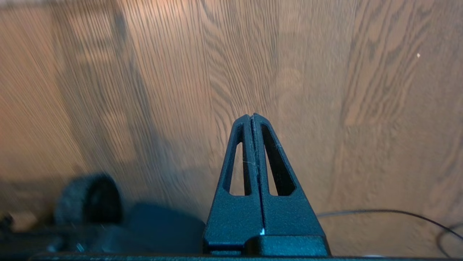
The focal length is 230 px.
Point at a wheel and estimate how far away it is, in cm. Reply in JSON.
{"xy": [89, 204], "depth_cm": 44.3}
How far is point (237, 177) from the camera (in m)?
0.53
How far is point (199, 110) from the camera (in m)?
0.46
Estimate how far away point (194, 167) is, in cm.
52.0
